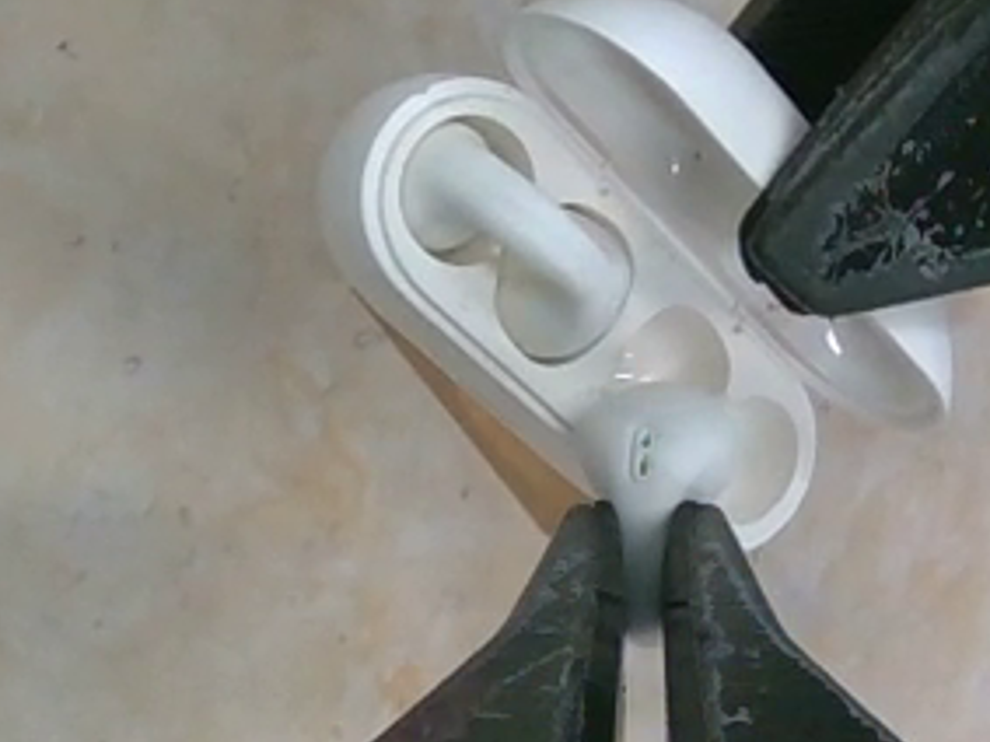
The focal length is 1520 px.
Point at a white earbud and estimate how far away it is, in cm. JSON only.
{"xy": [470, 197], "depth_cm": 14.3}
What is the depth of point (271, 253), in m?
0.27
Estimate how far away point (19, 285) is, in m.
0.24
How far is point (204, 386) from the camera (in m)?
0.26
